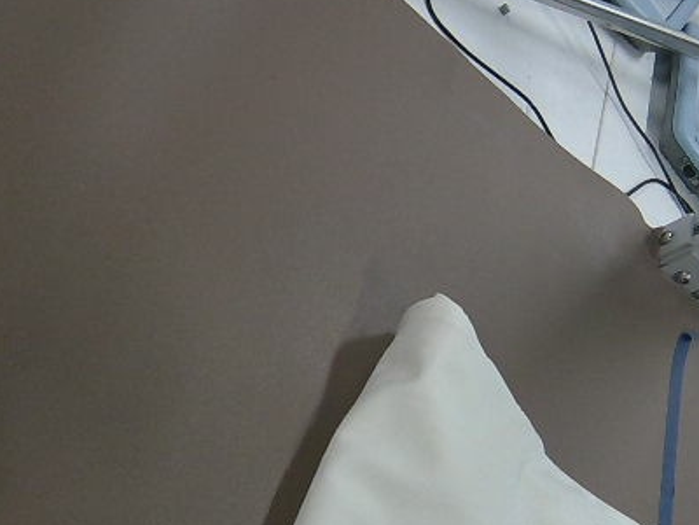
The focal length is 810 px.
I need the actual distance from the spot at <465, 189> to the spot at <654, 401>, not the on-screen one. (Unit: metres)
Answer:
0.153 m
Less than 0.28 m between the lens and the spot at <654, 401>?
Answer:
No
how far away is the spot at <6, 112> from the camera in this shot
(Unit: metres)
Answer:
0.272 m
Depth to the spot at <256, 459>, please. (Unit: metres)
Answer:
0.277 m
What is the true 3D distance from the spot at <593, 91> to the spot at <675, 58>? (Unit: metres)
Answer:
0.163 m
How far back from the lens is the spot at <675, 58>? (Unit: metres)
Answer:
0.863 m
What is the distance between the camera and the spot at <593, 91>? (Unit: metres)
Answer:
0.759 m
